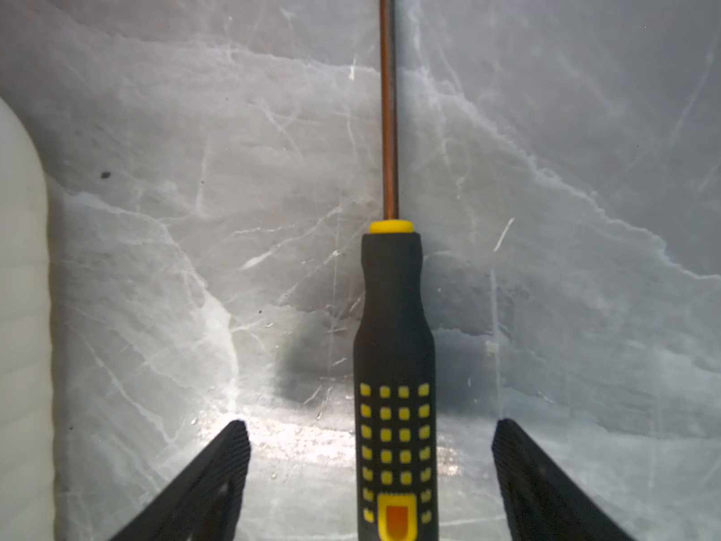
From the lens, the spot at [530, 73] is about 0.092 m away.
Seen from the camera, of the spot at [579, 151] and the spot at [293, 448] the further one is the spot at [293, 448].
The range from the camera to the spot at [720, 252] is 0.093 m.
From the viewpoint of this photo, the spot at [220, 215] is 0.109 m away.
In this image, the depth of the spot at [466, 166] is roughly 0.098 m.
